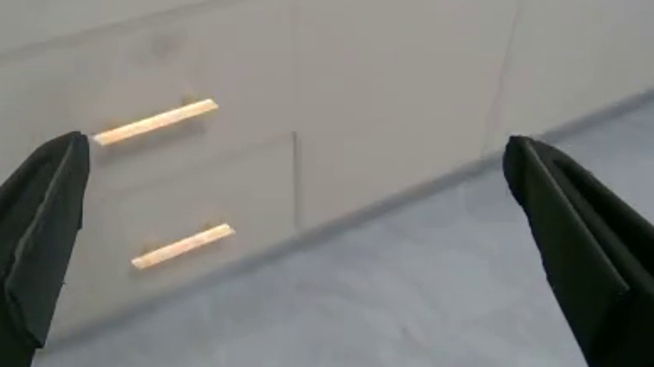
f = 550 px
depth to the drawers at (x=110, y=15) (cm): 56
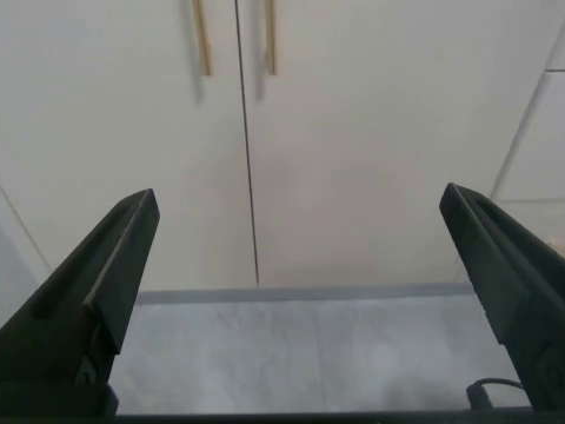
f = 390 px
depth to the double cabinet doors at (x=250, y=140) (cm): 52
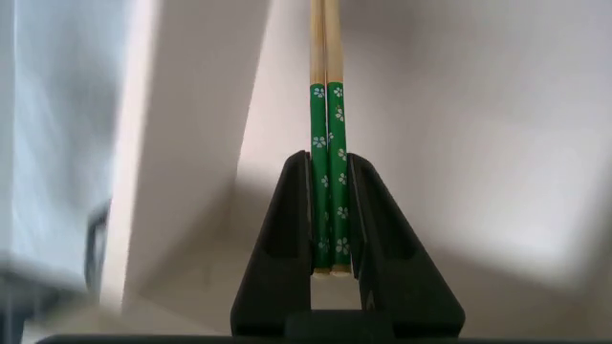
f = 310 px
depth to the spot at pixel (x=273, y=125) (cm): 27
